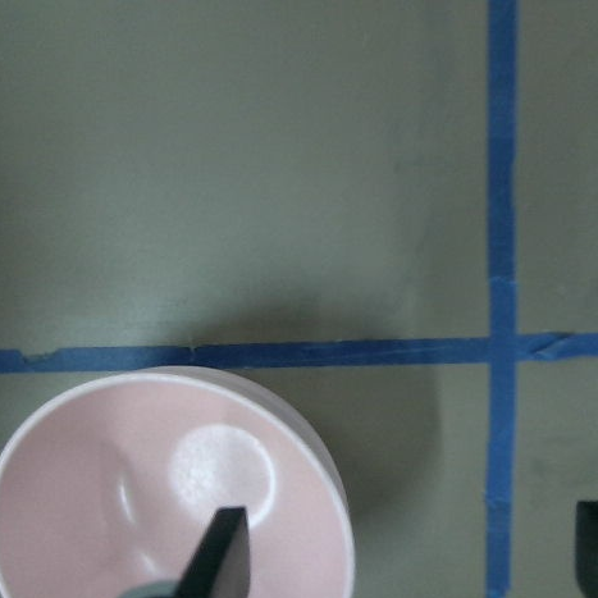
1. Would you say the small pink bowl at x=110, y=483 is left or right of the gripper?
Left
2. Given the gripper's current pointing direction, how far ahead of the fingertips is the small pink bowl? A rough figure will do.
71 millimeters
